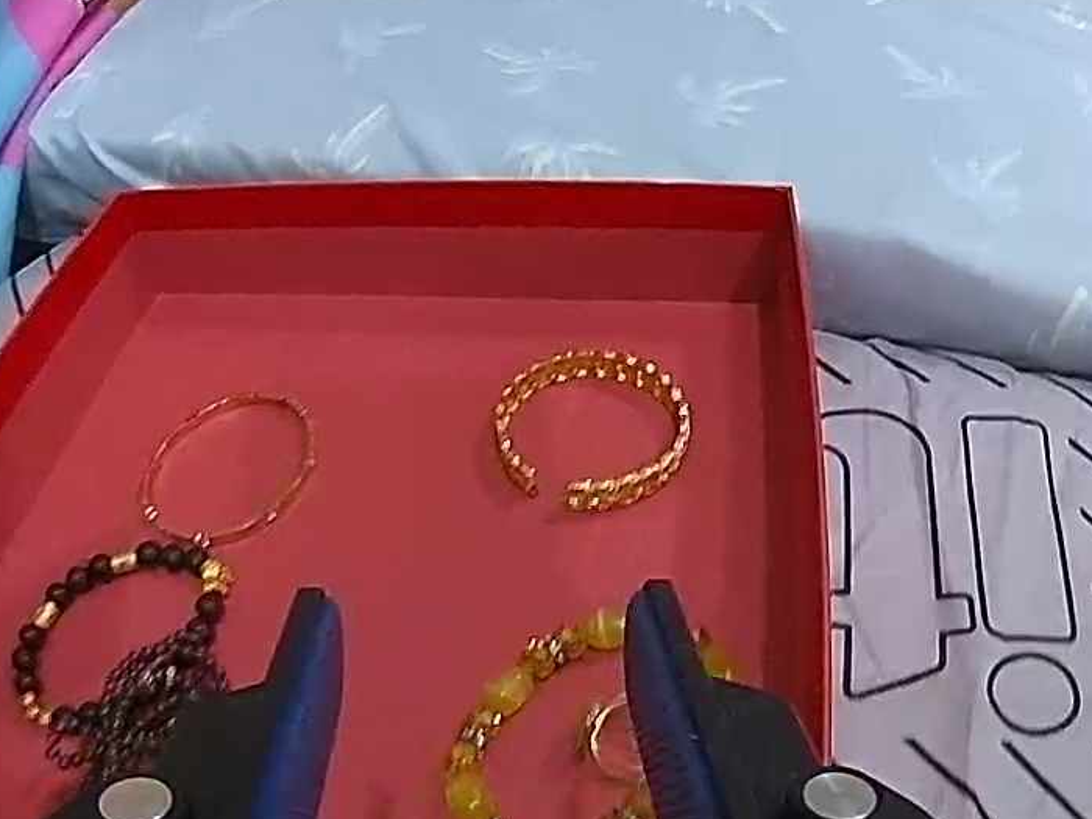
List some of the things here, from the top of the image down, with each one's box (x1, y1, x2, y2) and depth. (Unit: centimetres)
1. gold bangle: [493, 348, 693, 512], 29.8 cm
2. black bead bracelet: [11, 540, 232, 780], 22.9 cm

